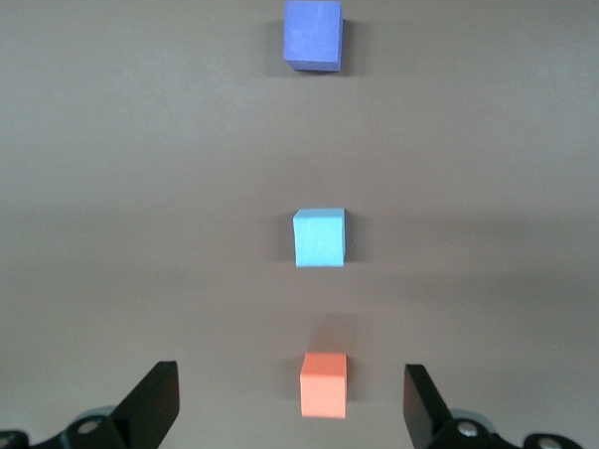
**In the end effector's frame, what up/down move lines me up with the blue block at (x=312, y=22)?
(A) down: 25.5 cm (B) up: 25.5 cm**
B

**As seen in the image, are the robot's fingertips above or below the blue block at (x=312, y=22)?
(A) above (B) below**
B

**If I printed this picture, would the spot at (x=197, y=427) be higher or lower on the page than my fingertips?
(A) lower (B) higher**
A

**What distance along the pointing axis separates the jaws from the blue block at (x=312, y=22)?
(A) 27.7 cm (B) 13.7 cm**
A

